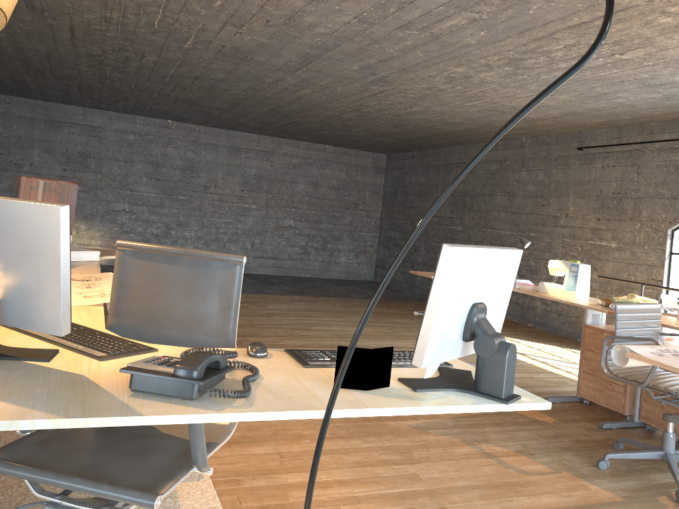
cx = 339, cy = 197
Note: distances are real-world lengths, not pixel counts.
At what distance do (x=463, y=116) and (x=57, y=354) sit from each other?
243 inches

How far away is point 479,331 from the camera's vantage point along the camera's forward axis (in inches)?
60.9

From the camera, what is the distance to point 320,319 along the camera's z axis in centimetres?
647

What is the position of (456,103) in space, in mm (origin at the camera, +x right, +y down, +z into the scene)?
(1276, -1024, 6380)

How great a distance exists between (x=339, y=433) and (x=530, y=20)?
2723 millimetres

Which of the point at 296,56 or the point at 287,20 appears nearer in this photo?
the point at 287,20

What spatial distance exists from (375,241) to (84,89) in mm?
6212

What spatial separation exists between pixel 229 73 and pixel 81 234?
525cm

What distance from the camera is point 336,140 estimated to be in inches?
418

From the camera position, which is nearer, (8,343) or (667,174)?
(8,343)

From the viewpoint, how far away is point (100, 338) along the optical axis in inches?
66.0

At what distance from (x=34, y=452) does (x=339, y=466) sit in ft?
5.18

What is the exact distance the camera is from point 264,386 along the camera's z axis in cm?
142

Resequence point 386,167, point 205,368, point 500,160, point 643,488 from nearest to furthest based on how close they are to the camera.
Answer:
1. point 205,368
2. point 643,488
3. point 500,160
4. point 386,167

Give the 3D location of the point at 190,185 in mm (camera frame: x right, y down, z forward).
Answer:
(-2663, -222, 10469)

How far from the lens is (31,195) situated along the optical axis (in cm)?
709

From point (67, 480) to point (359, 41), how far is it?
12.2 ft

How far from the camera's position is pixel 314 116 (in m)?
8.25

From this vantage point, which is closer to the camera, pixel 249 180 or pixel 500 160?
pixel 500 160

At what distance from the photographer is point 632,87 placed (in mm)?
4969

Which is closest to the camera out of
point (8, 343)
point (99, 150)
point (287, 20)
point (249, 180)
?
point (8, 343)

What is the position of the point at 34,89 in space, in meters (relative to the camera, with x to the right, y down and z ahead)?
(-4.41, -1.56, 8.48)

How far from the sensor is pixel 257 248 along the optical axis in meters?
11.0
